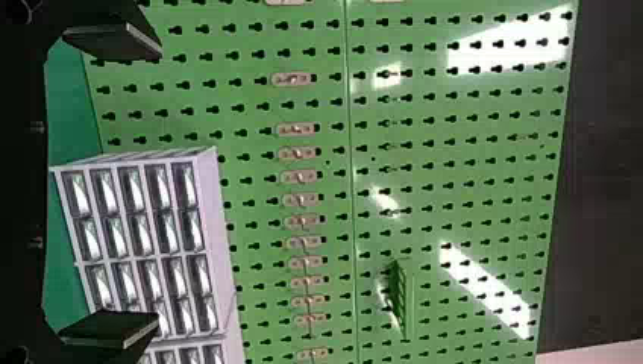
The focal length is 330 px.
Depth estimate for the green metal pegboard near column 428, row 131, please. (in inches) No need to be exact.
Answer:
around 28 inches
